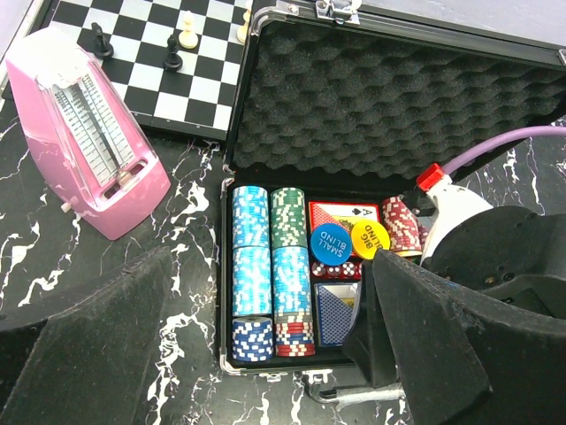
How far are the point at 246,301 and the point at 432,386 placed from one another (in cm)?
25.7

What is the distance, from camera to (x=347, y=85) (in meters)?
0.282

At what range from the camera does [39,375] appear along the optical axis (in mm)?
67

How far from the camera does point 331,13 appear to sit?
212 millimetres

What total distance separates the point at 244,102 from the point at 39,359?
256 millimetres

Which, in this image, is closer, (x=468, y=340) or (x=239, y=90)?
(x=468, y=340)

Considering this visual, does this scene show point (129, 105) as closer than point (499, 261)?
No

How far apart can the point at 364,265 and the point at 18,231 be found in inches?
13.65

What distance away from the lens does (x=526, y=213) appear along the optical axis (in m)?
0.158

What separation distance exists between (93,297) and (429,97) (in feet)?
1.003

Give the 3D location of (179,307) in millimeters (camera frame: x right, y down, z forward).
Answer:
(-103, 97, 366)

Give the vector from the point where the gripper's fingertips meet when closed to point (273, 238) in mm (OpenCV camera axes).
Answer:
(-1, 7, 231)

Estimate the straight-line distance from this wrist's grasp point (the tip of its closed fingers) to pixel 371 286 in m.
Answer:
0.143

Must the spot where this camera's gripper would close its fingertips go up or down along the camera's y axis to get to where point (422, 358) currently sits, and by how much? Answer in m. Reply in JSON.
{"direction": "down", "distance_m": 0.024}

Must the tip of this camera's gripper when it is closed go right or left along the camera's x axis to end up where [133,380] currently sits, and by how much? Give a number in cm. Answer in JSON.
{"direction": "left", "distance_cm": 4.5}

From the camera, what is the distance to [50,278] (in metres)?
0.346

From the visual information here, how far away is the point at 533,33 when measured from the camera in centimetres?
62.1

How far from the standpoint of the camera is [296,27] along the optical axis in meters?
0.224

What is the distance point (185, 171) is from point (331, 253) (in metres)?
0.199

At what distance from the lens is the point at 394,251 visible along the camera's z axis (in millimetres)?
409

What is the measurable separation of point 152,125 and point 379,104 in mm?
258

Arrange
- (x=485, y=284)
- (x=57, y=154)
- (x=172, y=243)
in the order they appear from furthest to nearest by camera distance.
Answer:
(x=172, y=243) > (x=57, y=154) > (x=485, y=284)

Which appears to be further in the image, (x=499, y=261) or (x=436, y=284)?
(x=499, y=261)

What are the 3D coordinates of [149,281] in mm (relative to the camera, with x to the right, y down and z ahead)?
(-46, 24, 125)

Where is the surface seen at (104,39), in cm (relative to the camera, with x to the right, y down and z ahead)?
(-20.3, -20.7, 40.4)

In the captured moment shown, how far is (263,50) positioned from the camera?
24.2cm

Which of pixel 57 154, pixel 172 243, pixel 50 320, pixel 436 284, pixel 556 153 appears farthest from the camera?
pixel 556 153
